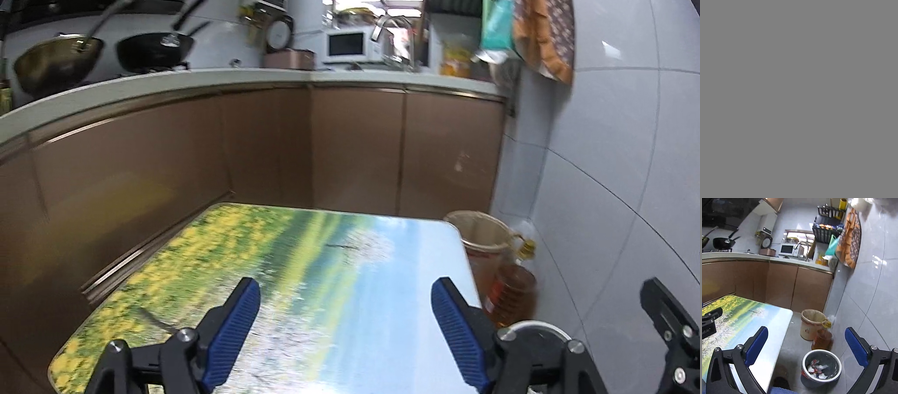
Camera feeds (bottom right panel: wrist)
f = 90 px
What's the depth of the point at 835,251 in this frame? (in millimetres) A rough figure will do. 787 millimetres
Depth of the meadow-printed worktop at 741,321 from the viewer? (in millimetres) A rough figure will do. 381 millimetres
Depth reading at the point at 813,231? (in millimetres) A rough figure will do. 1069 millimetres
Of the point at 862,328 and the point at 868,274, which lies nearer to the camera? the point at 862,328
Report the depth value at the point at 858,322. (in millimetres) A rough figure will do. 439 millimetres
